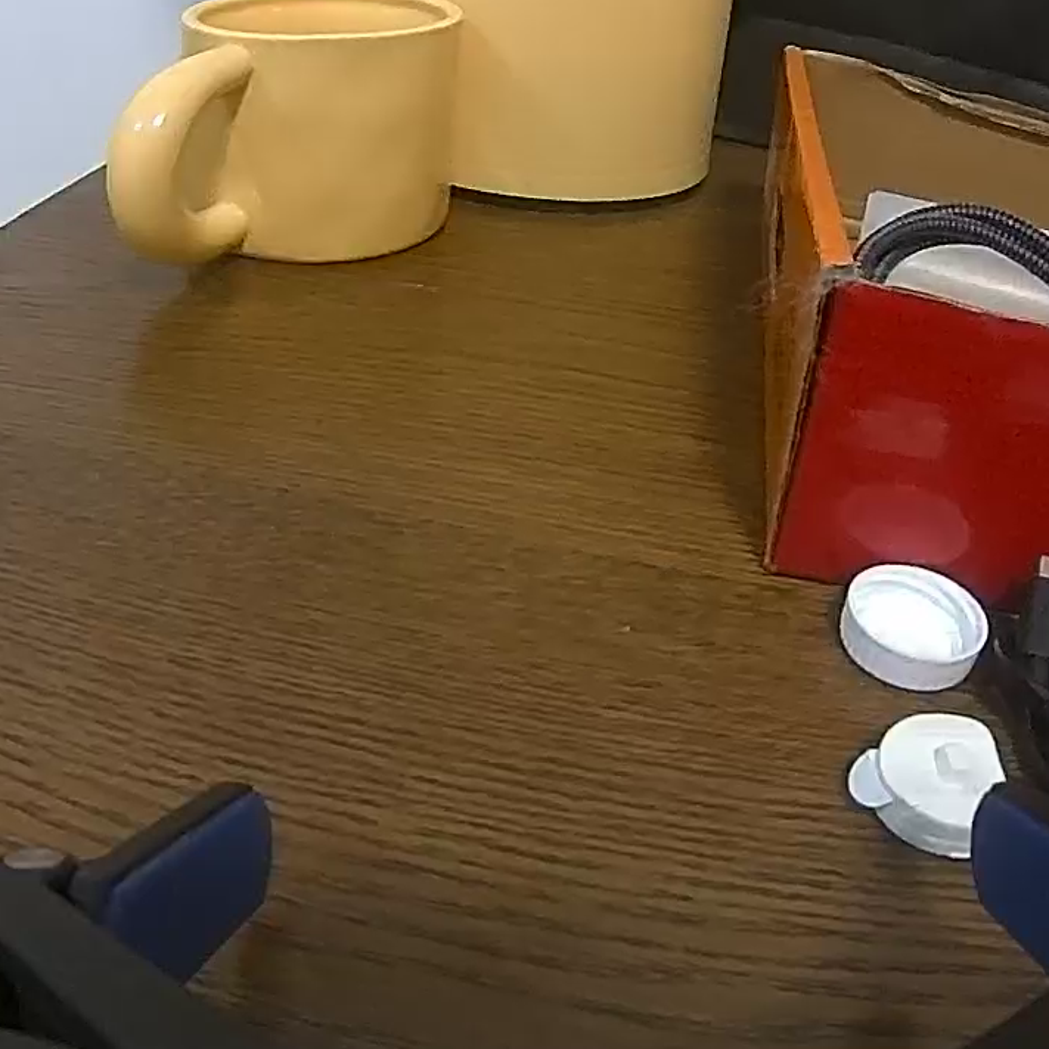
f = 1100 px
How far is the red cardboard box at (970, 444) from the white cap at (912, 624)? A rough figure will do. about 37 millimetres
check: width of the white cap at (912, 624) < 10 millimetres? no
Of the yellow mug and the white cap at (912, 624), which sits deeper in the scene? the yellow mug
